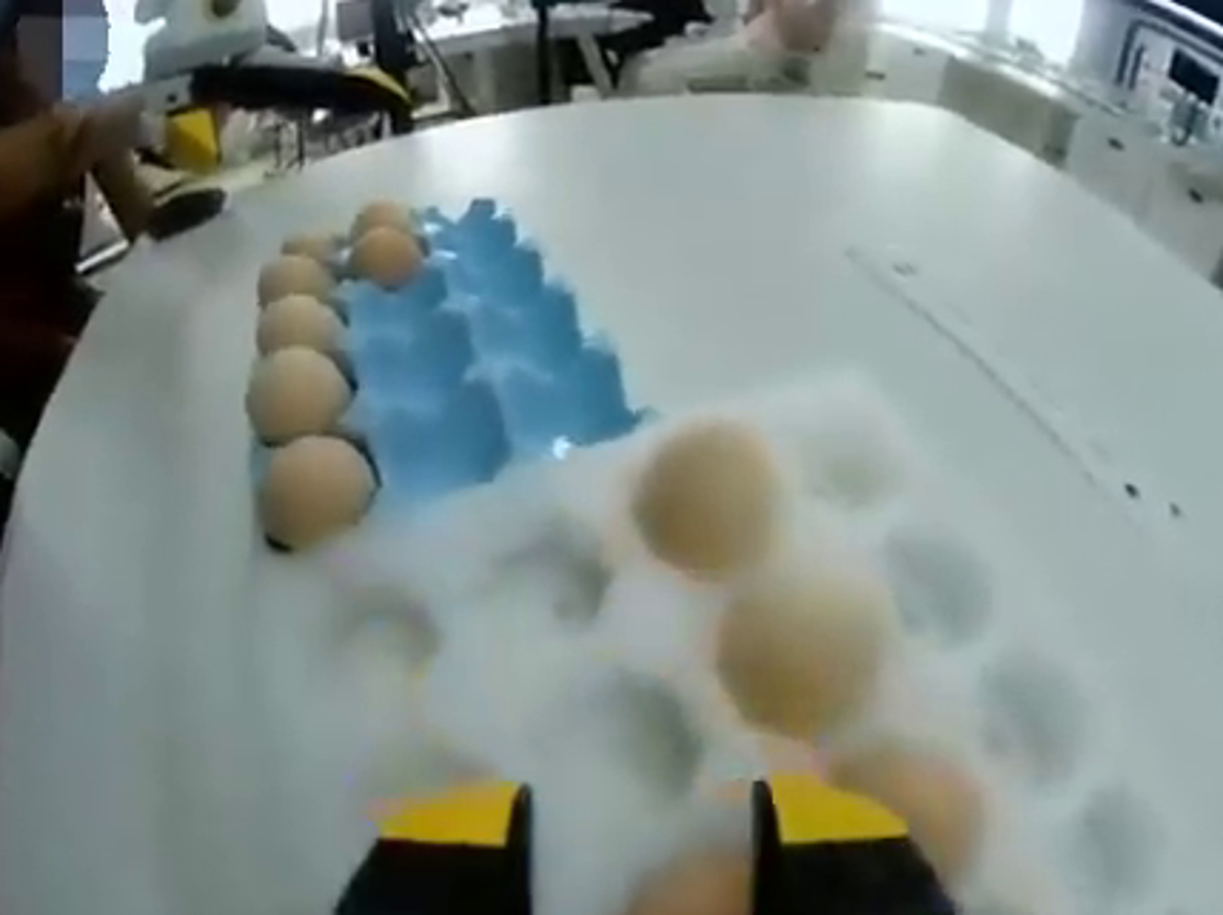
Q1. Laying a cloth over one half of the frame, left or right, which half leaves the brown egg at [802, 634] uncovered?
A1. left

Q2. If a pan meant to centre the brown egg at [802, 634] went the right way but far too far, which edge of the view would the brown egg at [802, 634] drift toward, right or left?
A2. left

